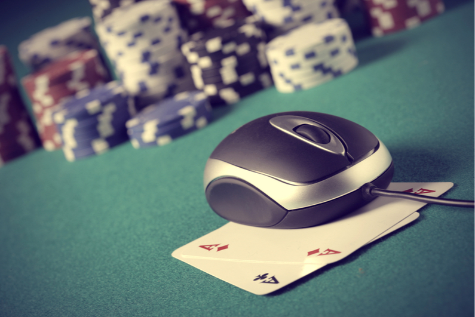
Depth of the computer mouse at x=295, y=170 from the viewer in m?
0.215

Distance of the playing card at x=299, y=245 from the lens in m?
0.220

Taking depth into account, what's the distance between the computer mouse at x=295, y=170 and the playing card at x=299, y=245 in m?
0.027

